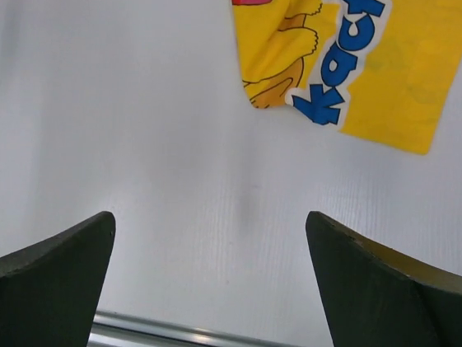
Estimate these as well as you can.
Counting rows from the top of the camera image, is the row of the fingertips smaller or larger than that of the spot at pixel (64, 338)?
smaller
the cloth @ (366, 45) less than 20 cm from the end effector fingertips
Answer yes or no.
no
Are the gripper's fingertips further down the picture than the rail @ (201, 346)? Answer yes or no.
no
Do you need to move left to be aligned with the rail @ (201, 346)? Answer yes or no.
yes
